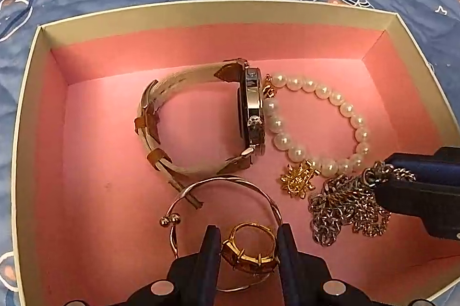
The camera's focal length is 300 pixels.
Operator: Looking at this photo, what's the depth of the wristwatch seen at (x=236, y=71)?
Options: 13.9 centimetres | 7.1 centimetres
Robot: 13.9 centimetres
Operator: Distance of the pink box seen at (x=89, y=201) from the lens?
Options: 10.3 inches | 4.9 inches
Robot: 4.9 inches
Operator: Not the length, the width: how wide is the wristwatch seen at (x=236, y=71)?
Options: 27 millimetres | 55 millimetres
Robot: 55 millimetres
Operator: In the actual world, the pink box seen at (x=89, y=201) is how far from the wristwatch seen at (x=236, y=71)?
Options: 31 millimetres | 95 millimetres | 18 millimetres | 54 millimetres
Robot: 95 millimetres
